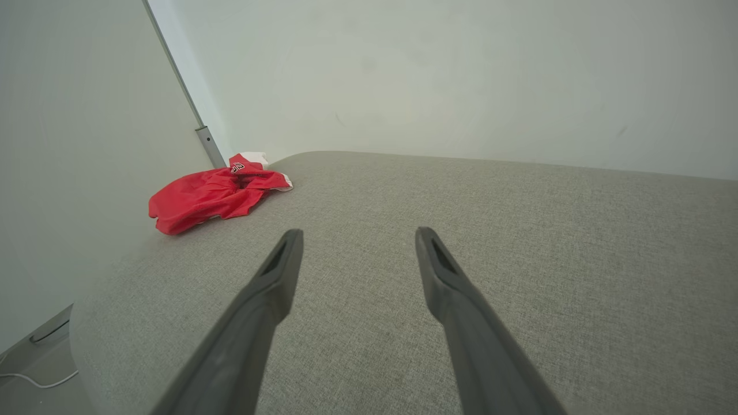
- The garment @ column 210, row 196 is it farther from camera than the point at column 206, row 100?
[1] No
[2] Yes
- [1]
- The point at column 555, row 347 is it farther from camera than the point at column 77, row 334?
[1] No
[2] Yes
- [1]
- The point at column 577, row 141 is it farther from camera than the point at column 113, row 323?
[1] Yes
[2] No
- [1]
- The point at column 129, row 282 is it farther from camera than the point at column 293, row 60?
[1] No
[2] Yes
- [1]
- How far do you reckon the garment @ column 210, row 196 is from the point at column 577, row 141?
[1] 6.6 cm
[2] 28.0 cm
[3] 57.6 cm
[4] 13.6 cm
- [3]
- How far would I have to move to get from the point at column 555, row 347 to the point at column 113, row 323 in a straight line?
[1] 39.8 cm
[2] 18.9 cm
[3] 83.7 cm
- [1]
